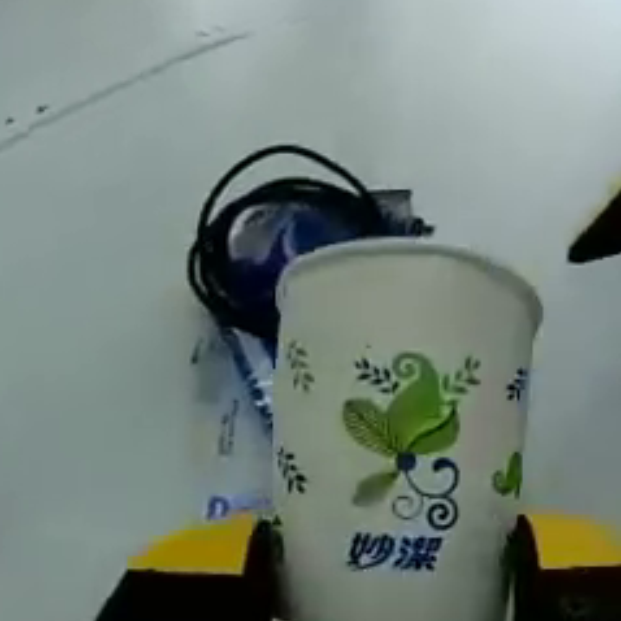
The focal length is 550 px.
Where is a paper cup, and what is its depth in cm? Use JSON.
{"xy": [409, 336], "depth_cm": 10.8}
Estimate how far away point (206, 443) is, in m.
0.224
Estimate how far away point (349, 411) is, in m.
0.103
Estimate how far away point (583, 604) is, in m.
0.074
